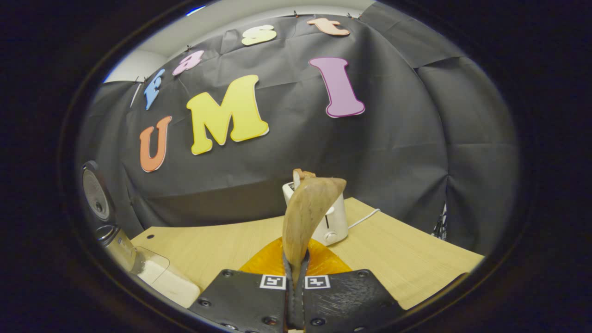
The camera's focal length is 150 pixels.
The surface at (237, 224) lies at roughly 569 mm from the camera.
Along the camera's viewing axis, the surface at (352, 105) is 475 mm out.
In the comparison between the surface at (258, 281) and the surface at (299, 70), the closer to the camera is the surface at (258, 281).
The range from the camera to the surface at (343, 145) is 528 mm.
